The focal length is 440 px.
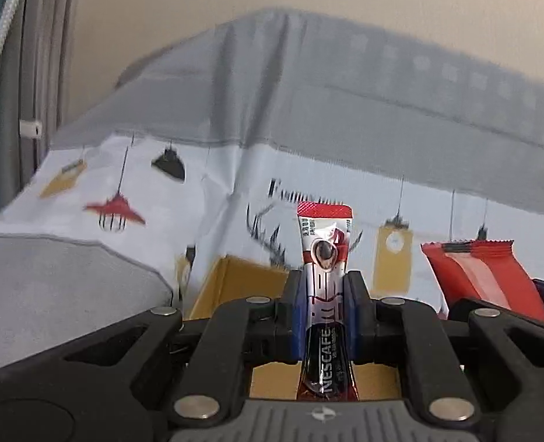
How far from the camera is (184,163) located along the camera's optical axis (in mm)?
661

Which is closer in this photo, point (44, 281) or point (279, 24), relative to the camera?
point (44, 281)

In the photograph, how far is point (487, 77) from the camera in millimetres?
715

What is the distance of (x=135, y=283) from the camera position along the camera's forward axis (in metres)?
0.44

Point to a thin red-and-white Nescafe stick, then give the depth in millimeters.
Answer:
(325, 270), 146 millimeters

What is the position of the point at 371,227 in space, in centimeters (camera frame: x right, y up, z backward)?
(15.8, -1.1, -68.4)

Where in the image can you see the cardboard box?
(237,288)

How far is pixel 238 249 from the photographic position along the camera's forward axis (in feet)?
2.13

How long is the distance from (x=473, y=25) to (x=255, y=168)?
550 millimetres

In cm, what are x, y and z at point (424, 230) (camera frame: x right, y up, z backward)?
(25.0, -1.8, -68.9)

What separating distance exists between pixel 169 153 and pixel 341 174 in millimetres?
278

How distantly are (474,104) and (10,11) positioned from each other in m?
0.84

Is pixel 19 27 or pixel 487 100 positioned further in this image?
pixel 487 100

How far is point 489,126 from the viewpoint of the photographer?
71.5 centimetres

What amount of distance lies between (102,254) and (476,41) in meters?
0.80

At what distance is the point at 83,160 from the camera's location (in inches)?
24.51

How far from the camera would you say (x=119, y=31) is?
891 mm

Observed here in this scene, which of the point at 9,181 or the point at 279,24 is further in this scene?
the point at 9,181

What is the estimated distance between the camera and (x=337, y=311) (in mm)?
137
